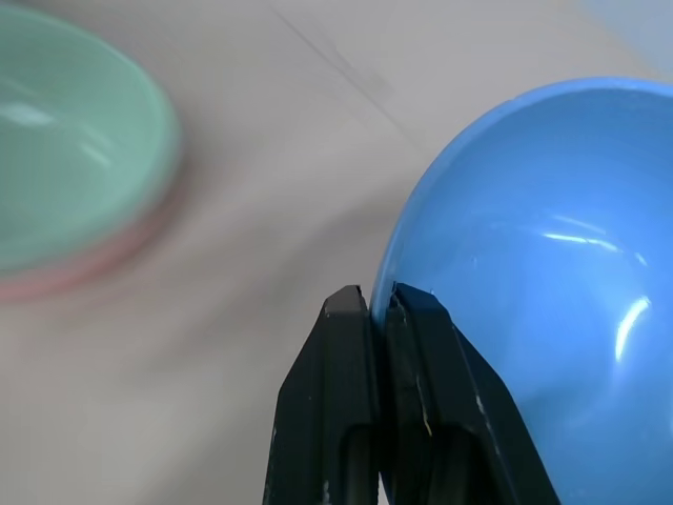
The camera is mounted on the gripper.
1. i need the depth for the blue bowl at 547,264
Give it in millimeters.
138 millimeters
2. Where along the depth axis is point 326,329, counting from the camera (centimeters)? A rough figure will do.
7 centimeters
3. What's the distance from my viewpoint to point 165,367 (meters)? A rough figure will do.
0.19 meters
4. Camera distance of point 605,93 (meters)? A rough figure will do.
0.10 meters
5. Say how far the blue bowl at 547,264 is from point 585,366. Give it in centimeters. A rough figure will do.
4 centimeters
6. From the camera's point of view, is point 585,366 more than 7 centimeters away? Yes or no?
yes
